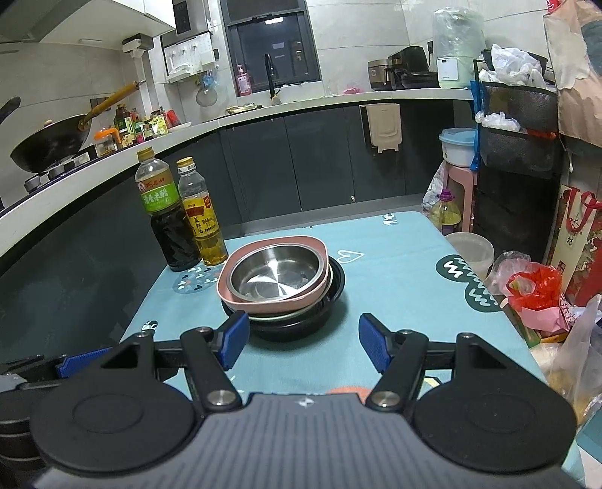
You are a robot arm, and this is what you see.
The red plastic bag located at (534,290) has a depth from the camera of 65.9 cm.
Between the point at (332,115) and the point at (157,152), the nearer to the camera turns out to be the point at (157,152).
Of the point at (69,265) and the point at (196,50), the more remote from the camera is the point at (196,50).
Of the pair the point at (207,155) and the point at (494,154), the one farther out is the point at (207,155).
